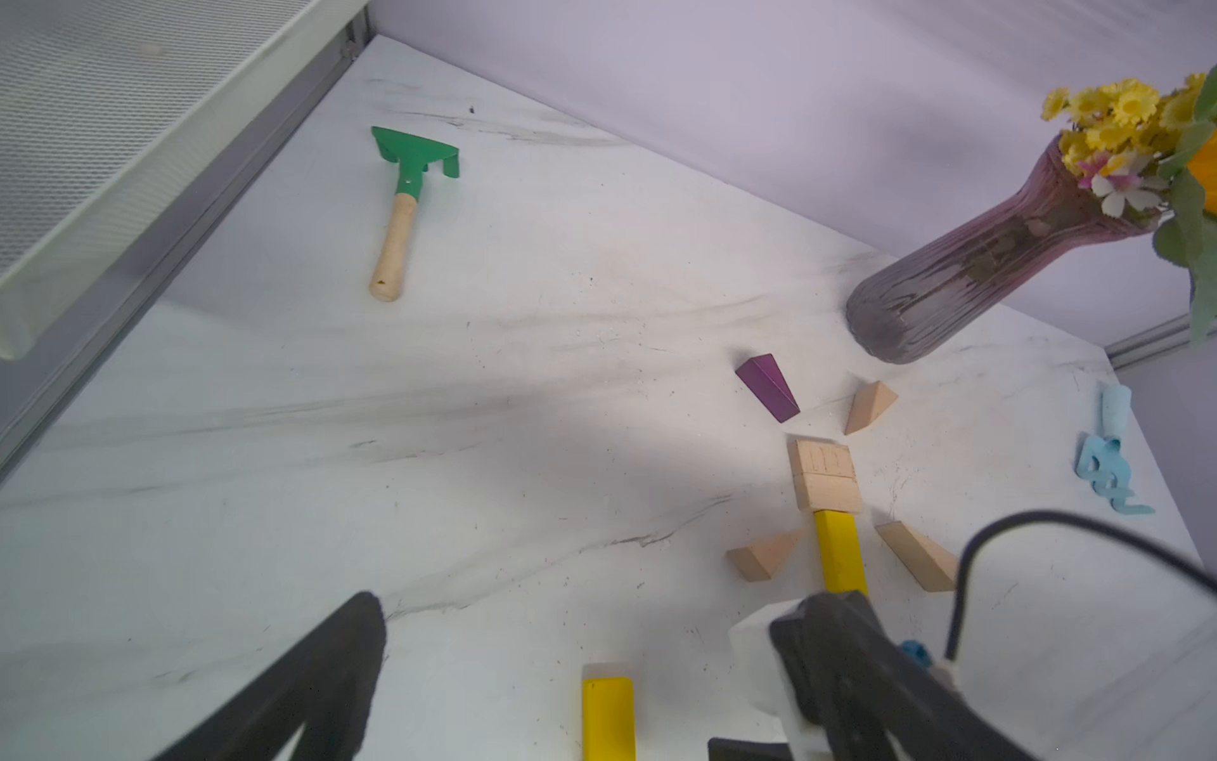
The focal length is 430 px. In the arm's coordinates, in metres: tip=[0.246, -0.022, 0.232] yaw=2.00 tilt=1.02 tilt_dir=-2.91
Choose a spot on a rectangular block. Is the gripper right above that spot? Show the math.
Rectangular block: pixel (834, 524)
Spot straight below the gripper: (498, 630)
Gap right in the image: about 0.269 m
Gap up in the image: about 0.074 m
Image right, in the arm's axes = (cos(yaw), sin(yaw)) = (cos(2.00), sin(2.00)) = (-0.416, 0.909)
Image up, in the arm's axes = (-sin(yaw), cos(yaw)) = (-0.909, -0.416)
Move = gap right * image right + gap up * image up = 0.269 * (-0.416, 0.909) + 0.074 * (-0.909, -0.416) = (-0.179, 0.214) m
New position = tip + move = (0.246, -0.022) + (-0.179, 0.214) = (0.067, 0.192) m
Length of the move = sqrt((-0.179)^2 + 0.214^2) = 0.279 m
Lined up (within 0.02 m)? 0.279 >= 0.02, so no
